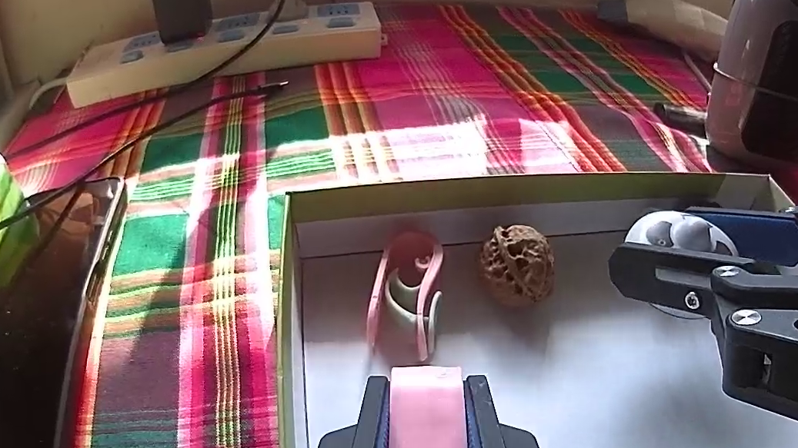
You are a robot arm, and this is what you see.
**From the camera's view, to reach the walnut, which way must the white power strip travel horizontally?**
right

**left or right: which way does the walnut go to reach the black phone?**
left

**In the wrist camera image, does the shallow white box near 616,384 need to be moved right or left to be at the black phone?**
left

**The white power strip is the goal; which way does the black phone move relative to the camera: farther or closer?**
farther

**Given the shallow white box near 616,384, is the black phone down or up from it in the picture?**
up

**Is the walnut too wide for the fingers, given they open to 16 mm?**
Yes.

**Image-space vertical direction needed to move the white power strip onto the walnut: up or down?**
down

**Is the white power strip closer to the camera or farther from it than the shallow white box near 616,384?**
farther

